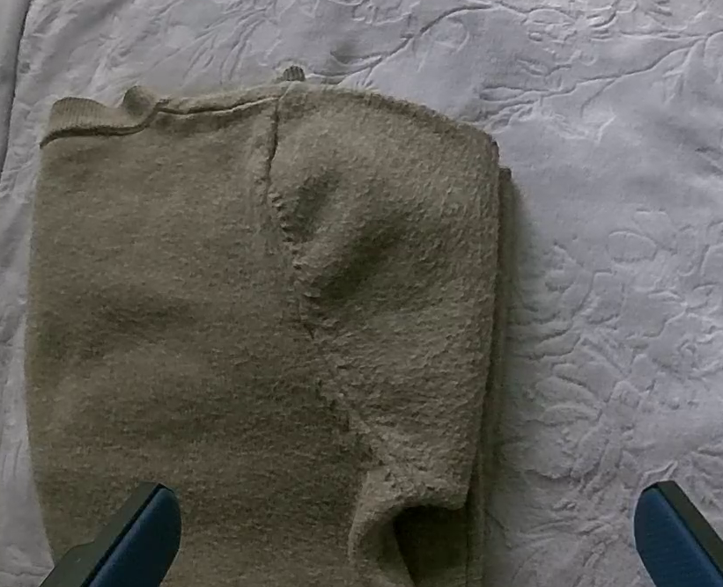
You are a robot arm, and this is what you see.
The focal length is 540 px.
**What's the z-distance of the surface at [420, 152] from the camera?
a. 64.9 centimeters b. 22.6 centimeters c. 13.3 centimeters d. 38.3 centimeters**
b

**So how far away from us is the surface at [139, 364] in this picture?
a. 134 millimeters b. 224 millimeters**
b

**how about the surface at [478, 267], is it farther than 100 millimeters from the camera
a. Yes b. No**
a

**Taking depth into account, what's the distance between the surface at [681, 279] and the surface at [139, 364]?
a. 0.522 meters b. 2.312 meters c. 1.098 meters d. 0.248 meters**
d

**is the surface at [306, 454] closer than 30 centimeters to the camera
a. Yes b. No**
a

